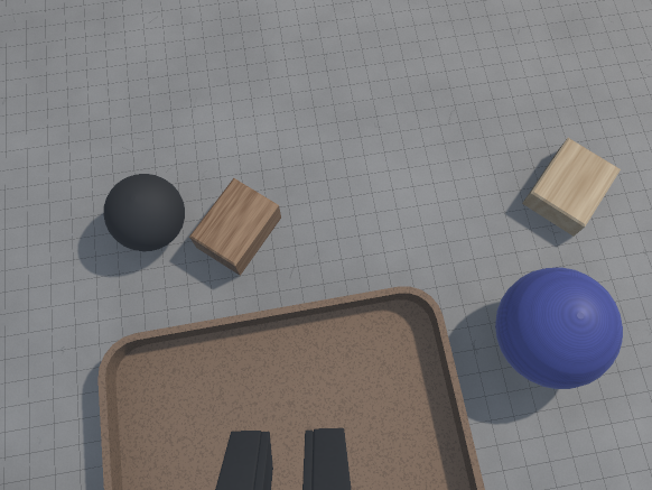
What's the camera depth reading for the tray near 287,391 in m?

0.327 meters

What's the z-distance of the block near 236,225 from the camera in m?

0.336 meters

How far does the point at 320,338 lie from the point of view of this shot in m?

0.336 meters

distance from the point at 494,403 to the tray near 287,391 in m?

0.111 meters

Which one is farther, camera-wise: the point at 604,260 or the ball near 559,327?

the point at 604,260

